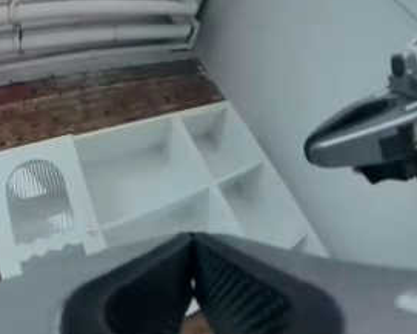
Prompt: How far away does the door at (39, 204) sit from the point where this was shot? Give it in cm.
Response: The z-distance from the camera to the door at (39, 204) is 58.5 centimetres.

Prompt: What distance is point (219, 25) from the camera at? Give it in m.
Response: Point (219, 25) has a depth from the camera of 1.337 metres.

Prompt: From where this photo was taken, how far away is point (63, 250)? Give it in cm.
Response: Looking through the camera, point (63, 250) is about 56.7 centimetres away.

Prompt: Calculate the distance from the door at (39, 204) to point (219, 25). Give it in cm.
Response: A string stretched from the door at (39, 204) to point (219, 25) would measure 141.1 centimetres.

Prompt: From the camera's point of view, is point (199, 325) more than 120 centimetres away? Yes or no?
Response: No

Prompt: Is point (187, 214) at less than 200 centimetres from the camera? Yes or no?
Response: Yes

